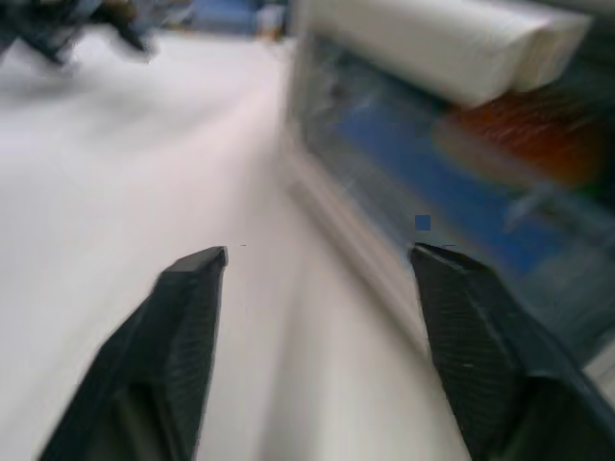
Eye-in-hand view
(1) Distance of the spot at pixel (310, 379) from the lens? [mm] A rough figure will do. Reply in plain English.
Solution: From where the picture was taken, the spot at pixel (310, 379) is about 196 millimetres away.
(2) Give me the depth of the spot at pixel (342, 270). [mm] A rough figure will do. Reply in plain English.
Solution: The distance from the camera to the spot at pixel (342, 270) is 265 millimetres.
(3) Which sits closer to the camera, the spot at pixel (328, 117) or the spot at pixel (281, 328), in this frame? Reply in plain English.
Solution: Out of the spot at pixel (328, 117) and the spot at pixel (281, 328), closest to the camera is the spot at pixel (281, 328).
